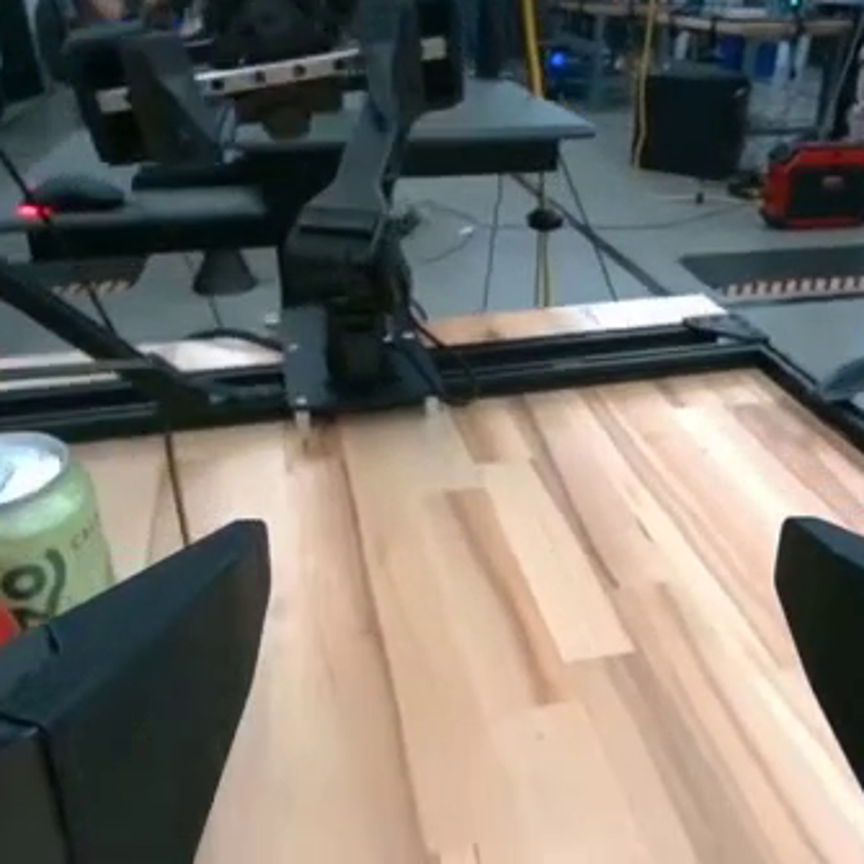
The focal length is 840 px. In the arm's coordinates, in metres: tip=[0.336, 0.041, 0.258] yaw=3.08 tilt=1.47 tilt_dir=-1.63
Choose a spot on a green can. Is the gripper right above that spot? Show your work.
Green can: at (11, 522)
Spot straight below the gripper: below the picture
Gap right in the picture ≈ -0.173 m
Gap up in the picture ≈ 0.165 m
Picture right, in the arm's axes = (cos(yaw), sin(yaw)) = (cos(3.08), sin(3.08)) = (-0.998, 0.062)
Picture up, in the arm's axes = (-sin(yaw), cos(yaw)) = (-0.062, -0.998)
Move = gap right × picture right + gap up × picture up = -0.173 × (-0.998, 0.062) + 0.165 × (-0.062, -0.998) = (0.162, -0.175) m
New position = tip + move = (0.336, 0.041) + (0.162, -0.175) = (0.498, -0.134) m
Length of the move = √(0.162² + (-0.175)²) = 0.238 m
Lined up (within 0.02 m)? 0.238 ≥ 0.02, so no
